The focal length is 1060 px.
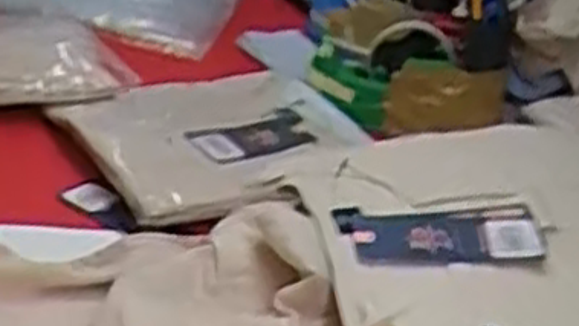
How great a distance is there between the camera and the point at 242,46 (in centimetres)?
119.7

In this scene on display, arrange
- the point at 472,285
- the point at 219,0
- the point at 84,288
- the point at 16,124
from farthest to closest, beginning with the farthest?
the point at 219,0
the point at 16,124
the point at 84,288
the point at 472,285

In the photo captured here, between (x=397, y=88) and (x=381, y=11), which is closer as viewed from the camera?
(x=397, y=88)

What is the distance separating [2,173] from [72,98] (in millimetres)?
97

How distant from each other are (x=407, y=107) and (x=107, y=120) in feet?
0.963

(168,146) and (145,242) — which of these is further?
(168,146)

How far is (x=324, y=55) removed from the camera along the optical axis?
41.27 inches

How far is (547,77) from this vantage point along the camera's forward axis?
3.385ft

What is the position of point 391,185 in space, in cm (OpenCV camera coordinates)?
(7.3, 1.6, 75.5)

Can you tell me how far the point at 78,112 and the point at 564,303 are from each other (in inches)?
18.96

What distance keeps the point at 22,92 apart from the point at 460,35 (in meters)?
0.429

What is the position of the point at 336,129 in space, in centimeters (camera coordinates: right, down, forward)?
(4.5, -3.2, 101.3)

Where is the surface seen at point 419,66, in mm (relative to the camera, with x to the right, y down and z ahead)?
(126, -93, 1025)

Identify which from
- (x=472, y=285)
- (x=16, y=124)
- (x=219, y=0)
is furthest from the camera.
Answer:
(x=219, y=0)

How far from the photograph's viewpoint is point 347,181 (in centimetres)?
73.8

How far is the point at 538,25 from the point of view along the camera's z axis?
98.2cm

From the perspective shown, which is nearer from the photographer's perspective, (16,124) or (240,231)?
(240,231)

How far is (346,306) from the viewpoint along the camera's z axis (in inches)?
25.06

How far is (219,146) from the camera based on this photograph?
0.937 m

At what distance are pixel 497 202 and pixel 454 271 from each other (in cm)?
8.1

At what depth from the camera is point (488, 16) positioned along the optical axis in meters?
1.005

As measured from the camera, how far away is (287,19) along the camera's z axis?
134.4 centimetres

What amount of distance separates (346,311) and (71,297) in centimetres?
18.9
